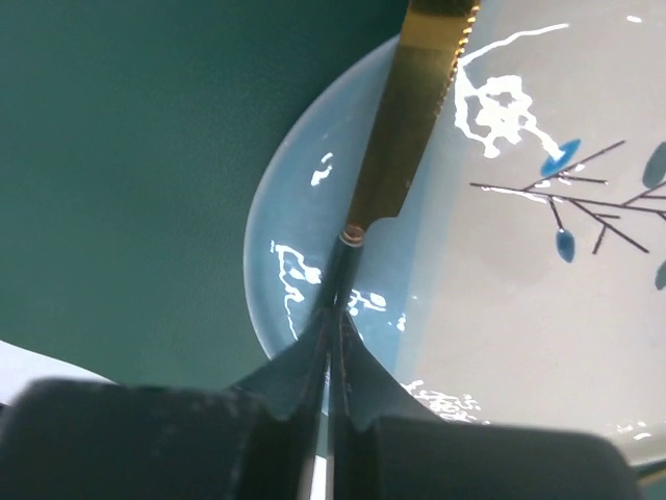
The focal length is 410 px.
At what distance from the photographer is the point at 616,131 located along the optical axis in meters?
0.112

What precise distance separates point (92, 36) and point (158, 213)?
0.199 ft

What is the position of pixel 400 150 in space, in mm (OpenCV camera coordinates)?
(19, -30, 116)

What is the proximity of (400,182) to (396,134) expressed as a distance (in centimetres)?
1.5

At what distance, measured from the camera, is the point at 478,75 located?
108mm

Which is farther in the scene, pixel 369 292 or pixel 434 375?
pixel 434 375

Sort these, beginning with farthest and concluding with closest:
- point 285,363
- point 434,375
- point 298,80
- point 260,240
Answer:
point 434,375
point 260,240
point 298,80
point 285,363

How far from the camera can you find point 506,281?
0.488 feet

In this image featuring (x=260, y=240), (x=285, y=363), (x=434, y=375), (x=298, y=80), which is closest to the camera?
(x=285, y=363)

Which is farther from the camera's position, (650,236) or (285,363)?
(650,236)

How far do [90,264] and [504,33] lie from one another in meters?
0.178

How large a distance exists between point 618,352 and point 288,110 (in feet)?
0.522

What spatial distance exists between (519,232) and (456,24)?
2.74 inches

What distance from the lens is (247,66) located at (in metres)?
0.120

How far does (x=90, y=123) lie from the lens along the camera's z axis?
0.137 meters

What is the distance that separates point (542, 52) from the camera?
103mm

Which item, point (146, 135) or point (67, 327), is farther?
point (67, 327)

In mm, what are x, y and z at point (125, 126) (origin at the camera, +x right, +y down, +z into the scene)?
(-71, -44, 136)

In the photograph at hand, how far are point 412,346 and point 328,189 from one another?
0.079m

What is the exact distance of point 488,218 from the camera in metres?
0.134

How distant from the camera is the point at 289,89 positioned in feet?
0.402

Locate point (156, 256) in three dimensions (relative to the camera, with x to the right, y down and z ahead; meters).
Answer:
(-0.074, 0.000, 0.169)

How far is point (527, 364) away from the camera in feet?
0.569
